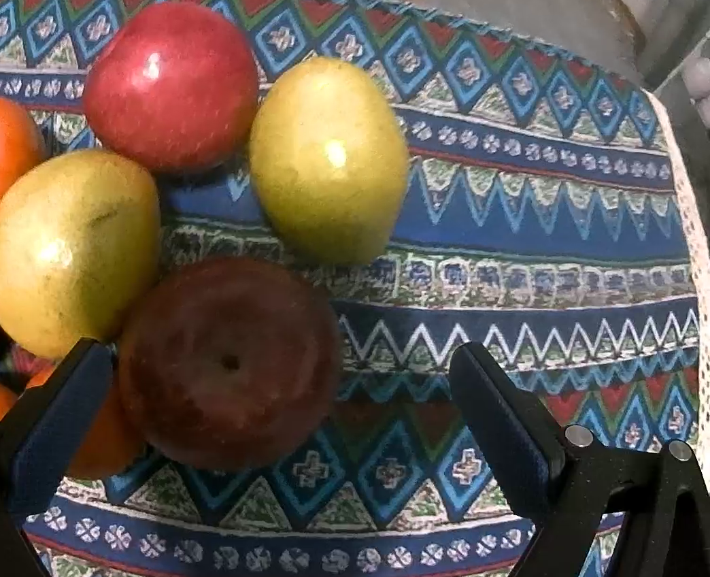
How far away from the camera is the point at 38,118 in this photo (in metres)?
0.158

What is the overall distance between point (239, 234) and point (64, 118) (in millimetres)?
114

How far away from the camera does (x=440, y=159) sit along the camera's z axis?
0.210m

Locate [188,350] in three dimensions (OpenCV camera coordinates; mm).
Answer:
(-46, 19, 112)

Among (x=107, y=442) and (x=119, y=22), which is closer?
(x=107, y=442)

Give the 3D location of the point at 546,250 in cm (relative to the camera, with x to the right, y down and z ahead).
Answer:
(10.5, -1.7, 21.2)

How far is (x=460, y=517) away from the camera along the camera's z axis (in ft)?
0.552

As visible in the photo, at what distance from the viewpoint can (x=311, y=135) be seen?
0.133m

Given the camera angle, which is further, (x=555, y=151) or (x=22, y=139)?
(x=555, y=151)

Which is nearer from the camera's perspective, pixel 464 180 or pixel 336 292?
pixel 336 292

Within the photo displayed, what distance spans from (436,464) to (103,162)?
0.178m

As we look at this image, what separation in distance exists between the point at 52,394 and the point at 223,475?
0.095 metres

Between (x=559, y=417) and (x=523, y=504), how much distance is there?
0.136 m

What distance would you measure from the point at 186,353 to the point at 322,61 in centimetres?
11.1

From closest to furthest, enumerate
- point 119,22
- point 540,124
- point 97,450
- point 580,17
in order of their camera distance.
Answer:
point 97,450 → point 119,22 → point 540,124 → point 580,17

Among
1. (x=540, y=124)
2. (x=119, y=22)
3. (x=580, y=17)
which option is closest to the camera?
(x=119, y=22)

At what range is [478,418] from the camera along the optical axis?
0.101 meters

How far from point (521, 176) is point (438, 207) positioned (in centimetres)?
6.0

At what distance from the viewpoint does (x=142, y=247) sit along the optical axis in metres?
0.123

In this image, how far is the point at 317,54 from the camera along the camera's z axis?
0.197 metres

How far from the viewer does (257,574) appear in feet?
0.456

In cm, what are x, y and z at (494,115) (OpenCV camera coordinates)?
(8.4, -9.5, 21.8)

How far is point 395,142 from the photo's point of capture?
144 millimetres
